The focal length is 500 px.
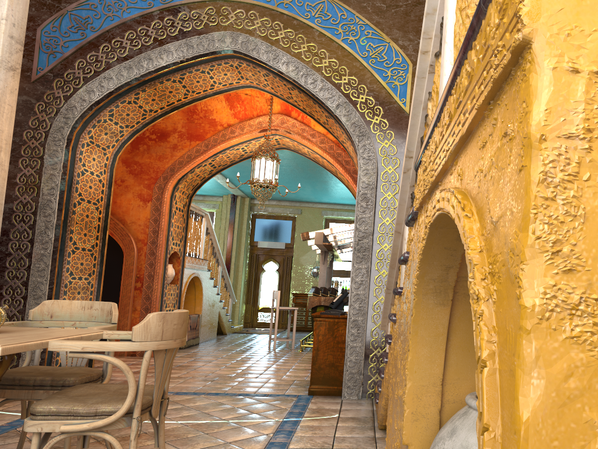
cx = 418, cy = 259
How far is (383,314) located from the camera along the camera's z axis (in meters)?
5.32

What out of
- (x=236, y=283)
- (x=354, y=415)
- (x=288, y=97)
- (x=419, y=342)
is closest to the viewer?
(x=419, y=342)

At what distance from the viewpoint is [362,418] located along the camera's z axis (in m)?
5.34

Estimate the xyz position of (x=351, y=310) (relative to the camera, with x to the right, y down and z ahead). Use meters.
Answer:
(-0.84, 0.64, 6.34)

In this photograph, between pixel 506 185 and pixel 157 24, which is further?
pixel 157 24

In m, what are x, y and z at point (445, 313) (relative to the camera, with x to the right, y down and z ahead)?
(0.12, 0.23, 2.12)

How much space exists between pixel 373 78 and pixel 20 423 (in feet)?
17.6

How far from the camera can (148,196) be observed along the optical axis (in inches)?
367

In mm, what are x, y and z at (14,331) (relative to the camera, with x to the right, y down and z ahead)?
(-2462, 433, 3040)

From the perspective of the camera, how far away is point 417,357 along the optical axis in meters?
2.17

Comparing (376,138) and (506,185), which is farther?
(376,138)

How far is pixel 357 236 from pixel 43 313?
3404 mm

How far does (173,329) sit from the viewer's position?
292 centimetres

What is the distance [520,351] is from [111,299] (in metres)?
11.1

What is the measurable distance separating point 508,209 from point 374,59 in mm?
6442

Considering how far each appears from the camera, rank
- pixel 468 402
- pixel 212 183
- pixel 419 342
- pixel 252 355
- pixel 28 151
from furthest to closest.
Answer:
1. pixel 212 183
2. pixel 252 355
3. pixel 28 151
4. pixel 419 342
5. pixel 468 402

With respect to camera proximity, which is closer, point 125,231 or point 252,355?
point 125,231

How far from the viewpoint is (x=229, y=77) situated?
7126 millimetres

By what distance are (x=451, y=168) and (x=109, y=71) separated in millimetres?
6508

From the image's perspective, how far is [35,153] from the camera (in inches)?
242

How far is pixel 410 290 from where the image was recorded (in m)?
2.54

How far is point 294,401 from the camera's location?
599 centimetres

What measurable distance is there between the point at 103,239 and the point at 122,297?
2.38m
